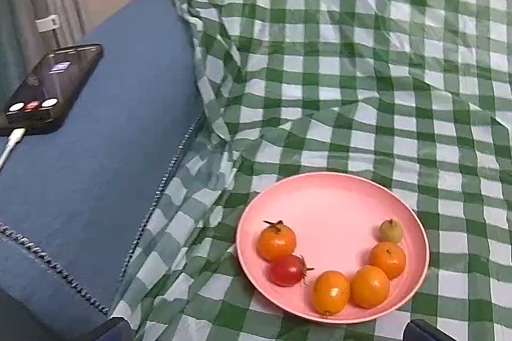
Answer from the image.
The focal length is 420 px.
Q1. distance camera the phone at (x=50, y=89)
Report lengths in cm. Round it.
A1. 36 centimetres

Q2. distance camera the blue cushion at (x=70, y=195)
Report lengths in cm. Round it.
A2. 31 centimetres

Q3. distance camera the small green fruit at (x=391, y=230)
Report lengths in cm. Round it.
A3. 43 centimetres

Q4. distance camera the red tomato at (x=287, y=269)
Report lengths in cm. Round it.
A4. 39 centimetres

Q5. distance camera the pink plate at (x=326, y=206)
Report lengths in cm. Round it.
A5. 47 centimetres

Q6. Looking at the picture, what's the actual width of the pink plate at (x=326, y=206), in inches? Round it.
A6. 8 inches

